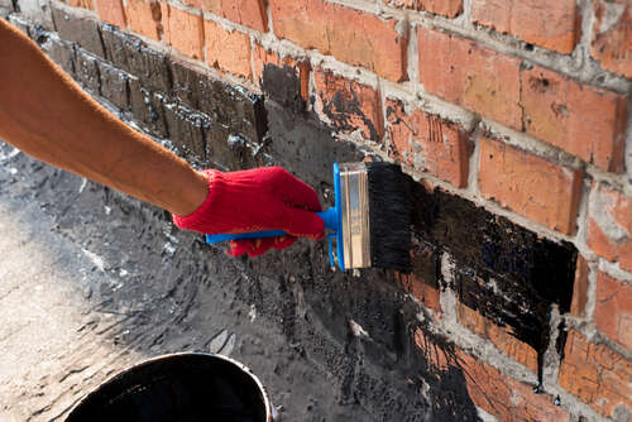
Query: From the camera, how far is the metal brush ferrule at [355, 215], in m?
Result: Somewhere near 0.994 metres.
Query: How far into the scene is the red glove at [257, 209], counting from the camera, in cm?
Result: Estimated at 98.1 centimetres.
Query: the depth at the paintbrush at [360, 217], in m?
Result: The camera is 0.995 metres from the paintbrush at [360, 217].
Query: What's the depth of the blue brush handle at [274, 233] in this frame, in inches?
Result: Close to 40.9 inches.
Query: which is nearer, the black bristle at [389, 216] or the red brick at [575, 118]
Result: the red brick
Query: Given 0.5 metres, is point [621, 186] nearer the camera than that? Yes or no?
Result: no
